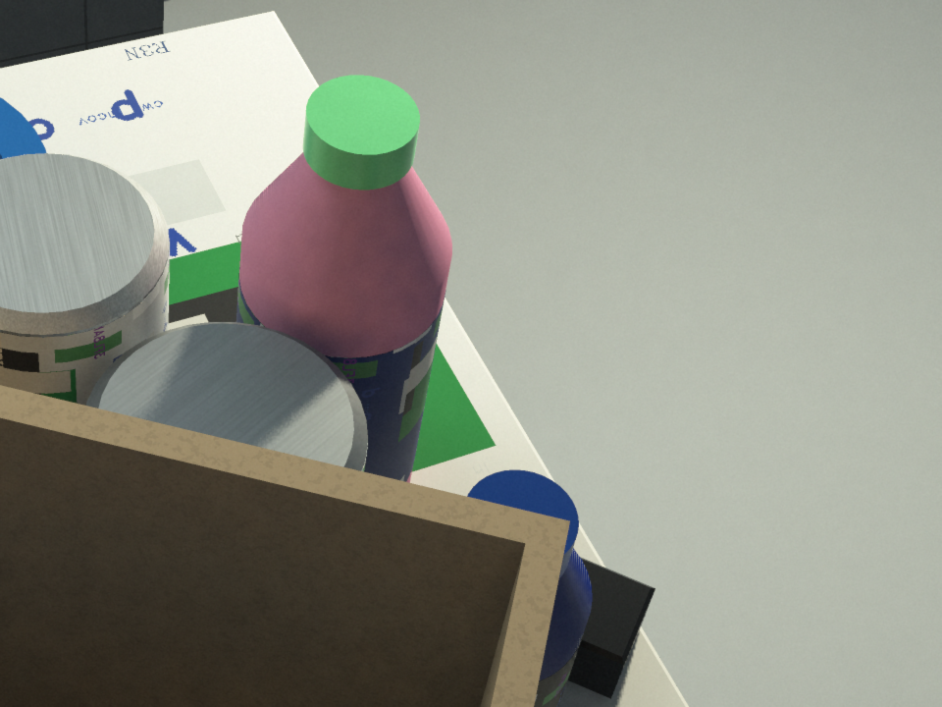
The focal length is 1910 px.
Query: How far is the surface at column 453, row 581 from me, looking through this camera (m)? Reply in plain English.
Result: From the viewpoint of this photo, the surface at column 453, row 581 is 0.42 meters away.
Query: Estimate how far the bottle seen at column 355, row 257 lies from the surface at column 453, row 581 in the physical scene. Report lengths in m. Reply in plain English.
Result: Measured in 3D, the distance from the surface at column 453, row 581 to the bottle seen at column 355, row 257 is 0.12 meters.
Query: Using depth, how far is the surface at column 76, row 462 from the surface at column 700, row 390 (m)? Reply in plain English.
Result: Going straight from the surface at column 76, row 462 to the surface at column 700, row 390 covers 1.21 meters.
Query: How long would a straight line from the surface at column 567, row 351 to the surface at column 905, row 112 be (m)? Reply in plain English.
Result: distance from the surface at column 567, row 351 to the surface at column 905, row 112 is roughly 0.48 meters
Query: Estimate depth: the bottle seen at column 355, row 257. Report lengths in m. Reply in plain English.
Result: The range from the camera to the bottle seen at column 355, row 257 is 0.51 meters.
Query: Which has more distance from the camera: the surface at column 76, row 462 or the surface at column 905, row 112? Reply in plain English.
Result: For the surface at column 905, row 112 versus the surface at column 76, row 462, the deeper object is the surface at column 905, row 112.
